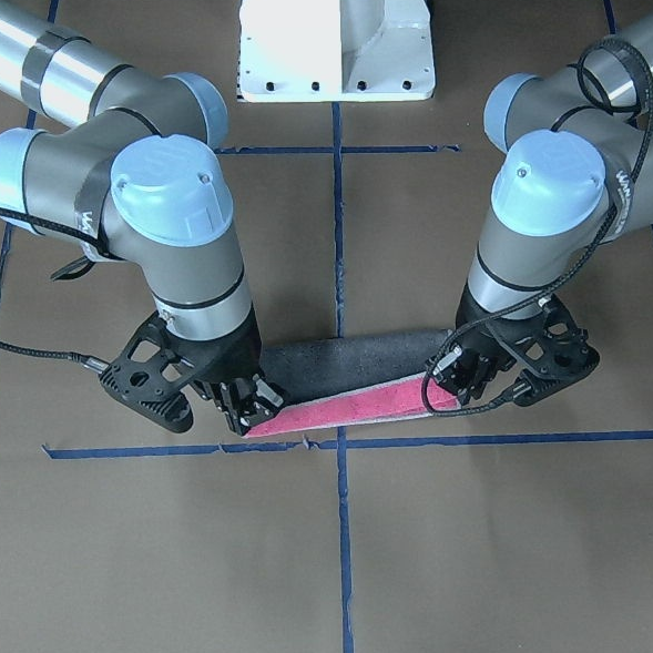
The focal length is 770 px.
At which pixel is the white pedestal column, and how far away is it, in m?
(316, 24), 1.005 m
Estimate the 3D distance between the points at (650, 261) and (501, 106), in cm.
33.5
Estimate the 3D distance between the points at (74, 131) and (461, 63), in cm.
63.1
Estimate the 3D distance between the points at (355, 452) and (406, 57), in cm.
56.0
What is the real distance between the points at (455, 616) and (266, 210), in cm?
53.1
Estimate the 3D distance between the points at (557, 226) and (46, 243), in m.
0.647
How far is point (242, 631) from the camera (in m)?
0.754
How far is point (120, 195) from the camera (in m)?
0.515
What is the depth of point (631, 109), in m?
0.719
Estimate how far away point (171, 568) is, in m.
0.777
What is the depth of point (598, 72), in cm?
69.9
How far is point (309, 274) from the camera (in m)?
0.921
